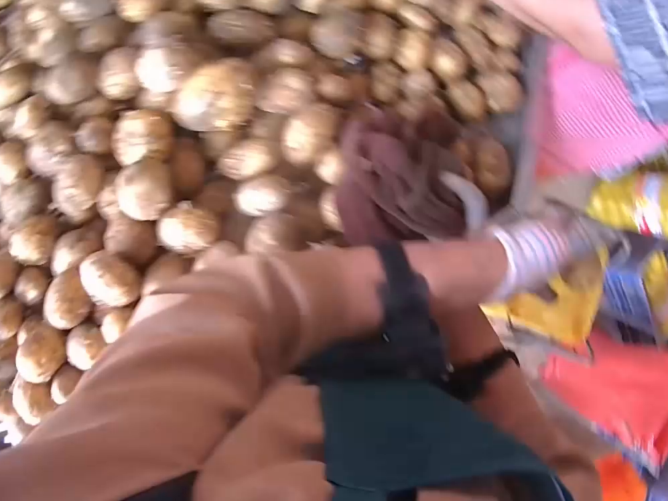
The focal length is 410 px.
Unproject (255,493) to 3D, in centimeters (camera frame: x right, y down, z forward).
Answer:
(-2.9, 9.5, 14.0)

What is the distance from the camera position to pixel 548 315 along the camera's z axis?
120.9cm

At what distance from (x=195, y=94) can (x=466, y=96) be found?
0.353 meters

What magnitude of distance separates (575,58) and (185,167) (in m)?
0.542

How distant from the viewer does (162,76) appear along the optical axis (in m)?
0.369

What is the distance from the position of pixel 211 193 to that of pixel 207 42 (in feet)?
0.630

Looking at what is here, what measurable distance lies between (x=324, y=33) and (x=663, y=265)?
144.1 cm

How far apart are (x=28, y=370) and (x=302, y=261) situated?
357mm

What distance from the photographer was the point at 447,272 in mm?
310

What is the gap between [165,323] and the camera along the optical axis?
0.793 ft

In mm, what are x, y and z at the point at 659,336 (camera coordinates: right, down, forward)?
(1237, 274, 1157)

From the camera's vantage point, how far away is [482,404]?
0.336 meters

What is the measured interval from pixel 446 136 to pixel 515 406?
0.315 metres

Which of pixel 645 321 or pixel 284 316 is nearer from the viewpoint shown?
pixel 284 316

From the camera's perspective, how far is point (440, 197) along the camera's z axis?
392 mm

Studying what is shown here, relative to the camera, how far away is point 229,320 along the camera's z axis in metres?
0.247

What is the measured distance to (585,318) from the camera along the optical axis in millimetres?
661

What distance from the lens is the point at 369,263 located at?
300 millimetres

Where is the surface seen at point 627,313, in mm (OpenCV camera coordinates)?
(1181, 213, 1320)
